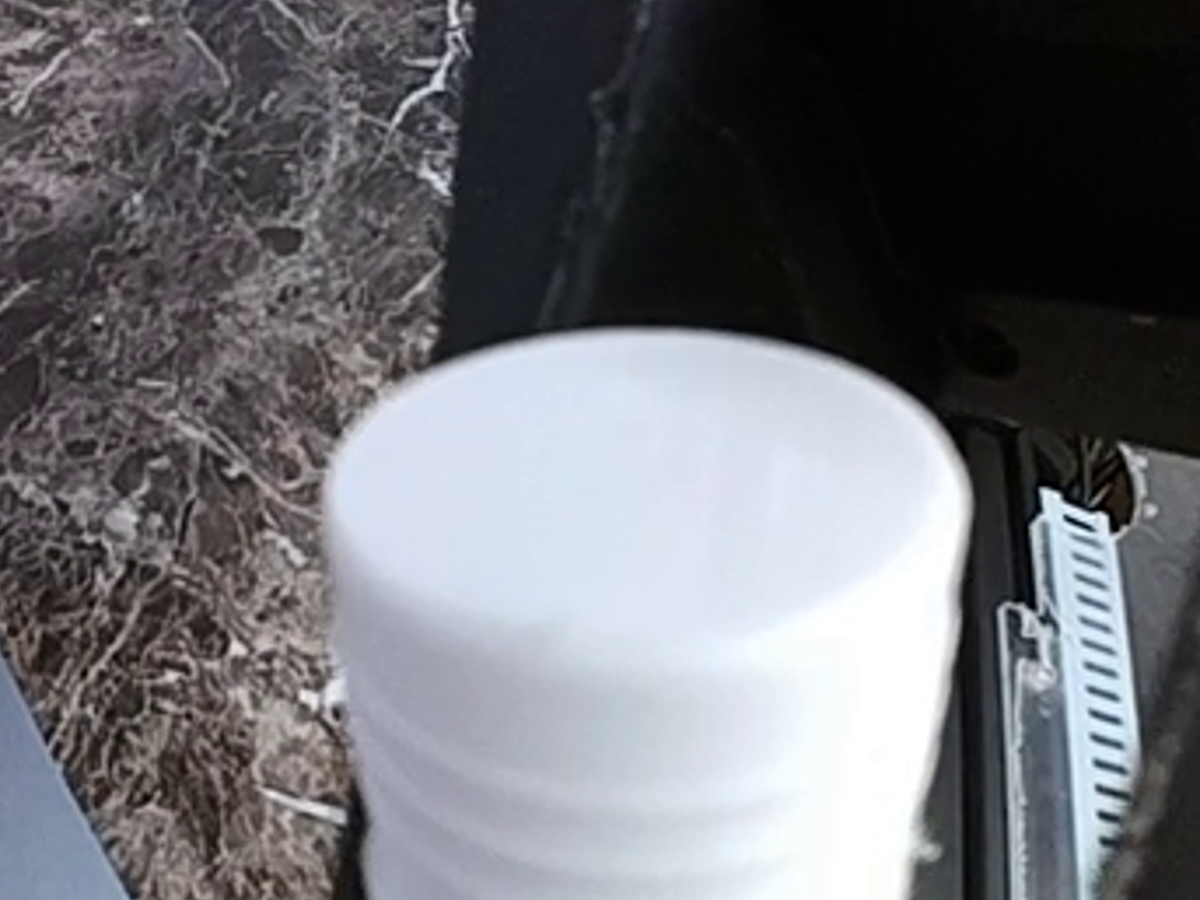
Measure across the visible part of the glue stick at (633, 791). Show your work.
Real span: about 2.5 cm
Edges: (362, 791), (925, 791)
Apparent span = 925 - 362 = 563 px
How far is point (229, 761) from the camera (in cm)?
29.9
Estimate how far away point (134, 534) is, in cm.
32.9
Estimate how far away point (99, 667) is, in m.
0.300
